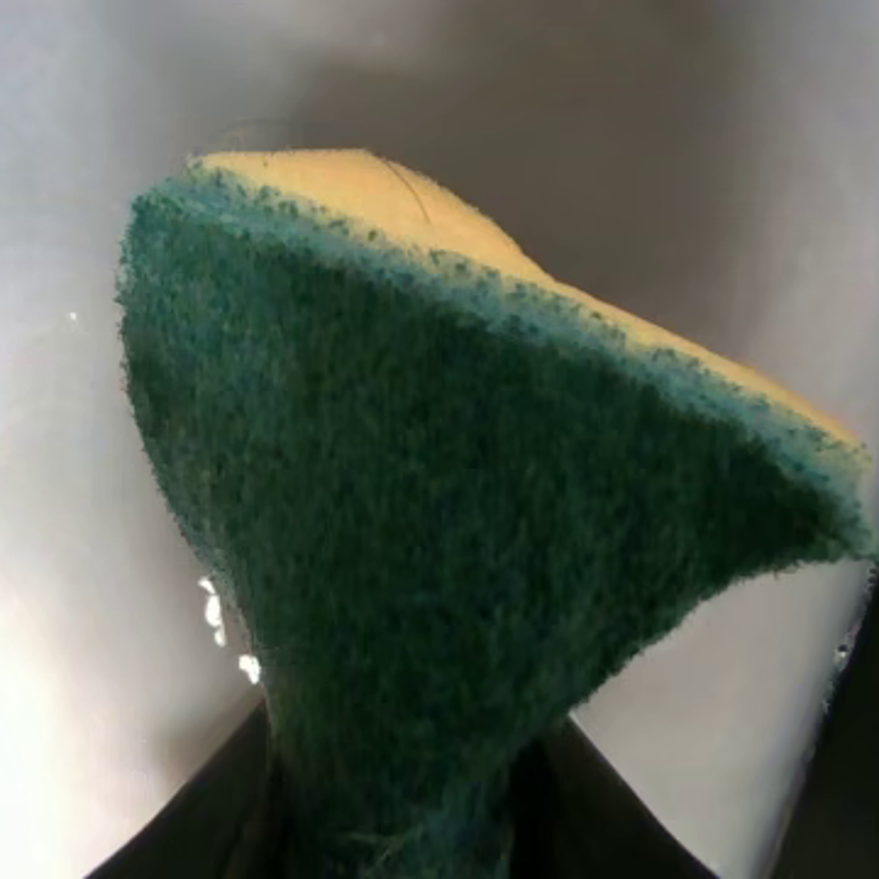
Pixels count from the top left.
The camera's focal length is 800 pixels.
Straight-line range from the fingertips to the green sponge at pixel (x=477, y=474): 4.6 cm.
